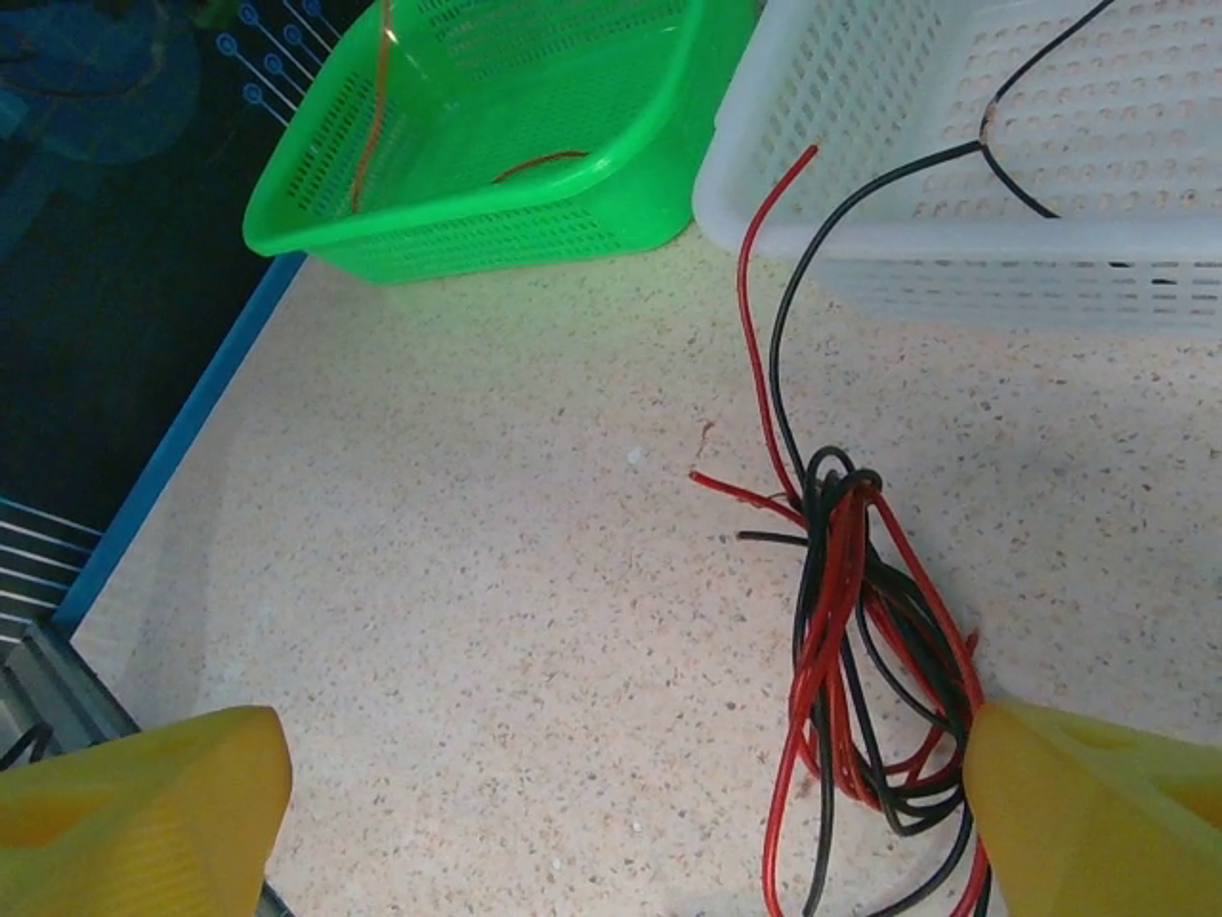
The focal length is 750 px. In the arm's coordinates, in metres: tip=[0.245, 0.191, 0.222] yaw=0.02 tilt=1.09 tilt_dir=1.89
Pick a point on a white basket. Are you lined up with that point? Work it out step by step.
White basket: pixel (1110, 132)
Where the gripper would land if it went straight down: (933, 853)
Gap right in the image ≈ 0.137 m
Gap up in the image ≈ 0.272 m
Image right, in the arm's axes = (cos(yaw), sin(yaw)) = (cos(0.02), sin(0.02)) = (1.000, 0.020)
Image up, in the arm's axes = (-sin(yaw), cos(yaw)) = (-0.020, 1.000)
Move = gap right * image right + gap up * image up = 0.137 * (1.000, 0.020) + 0.272 * (-0.020, 1.000) = (0.132, 0.275) m
Goal = tip + move = (0.245, 0.191) + (0.132, 0.275) = (0.377, 0.466) m
Length of the move = sqrt(0.132^2 + 0.275^2) = 0.305 m
Lined up (within 0.02 m)? 0.305 >= 0.02, so no
